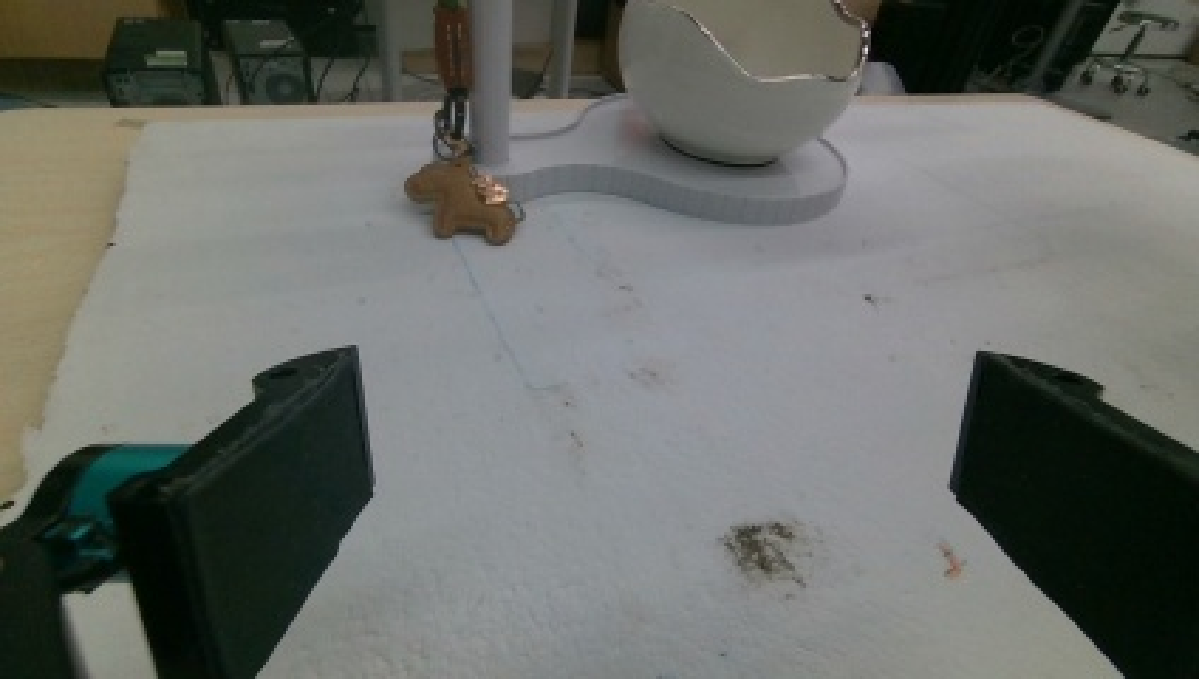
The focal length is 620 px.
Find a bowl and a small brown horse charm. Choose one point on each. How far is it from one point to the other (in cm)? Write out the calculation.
Bowl: at (716, 83), depth ~ 30.2 cm
Small brown horse charm: at (468, 193), depth ~ 28.5 cm
Offset in the image plane ~ 13.2 cm
Depth offset = 30.2 - 28.5 = 1.7 cm
Distance = sqrt(offset in the image plane**2 + depth offset**2) = sqrt(13.2**2 + 1.7**2) = 13.3 cm
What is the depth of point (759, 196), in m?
0.323
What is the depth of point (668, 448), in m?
0.196
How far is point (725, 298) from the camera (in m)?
0.269
